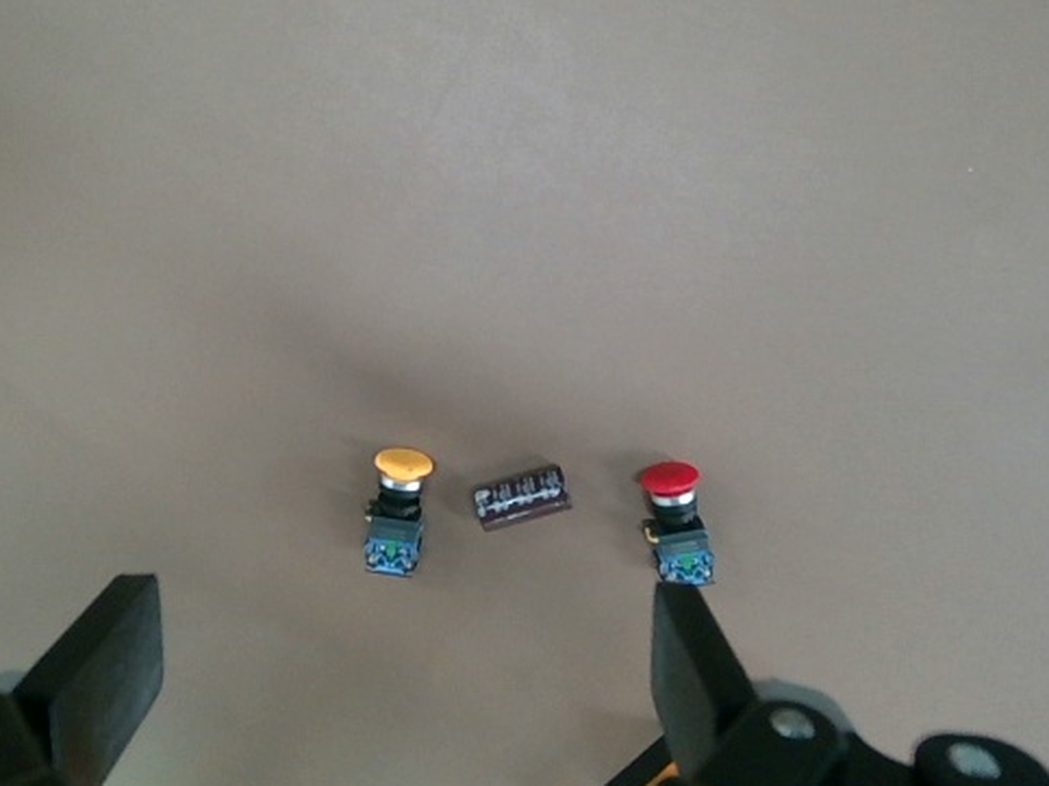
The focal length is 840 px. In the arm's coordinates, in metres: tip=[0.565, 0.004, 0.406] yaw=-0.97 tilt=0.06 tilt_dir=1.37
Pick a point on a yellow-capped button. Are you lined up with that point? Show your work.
Yellow-capped button: pixel (400, 465)
Where the gripper would land: (474, 339)
Error right in the image: about -0.049 m
Error up in the image: about -0.080 m
Image right, in the arm's axes = (cos(yaw), sin(yaw)) = (cos(-0.97), sin(-0.97)) = (0.565, -0.825)
Image up, in the arm's axes = (-sin(yaw), cos(yaw)) = (0.825, 0.565)
Move = error right * image right + error up * image up = -0.049 * (0.565, -0.825) + (-0.080) * (0.825, 0.565) = (-0.094, -0.005) m
New position = tip + move = (0.565, 0.004) + (-0.094, -0.005) = (0.471, -0.001) m
Length of the move = sqrt((-0.094)^2 + (-0.005)^2) = 0.094 m
Lined up (within 0.02 m)? 0.094 >= 0.02, so no
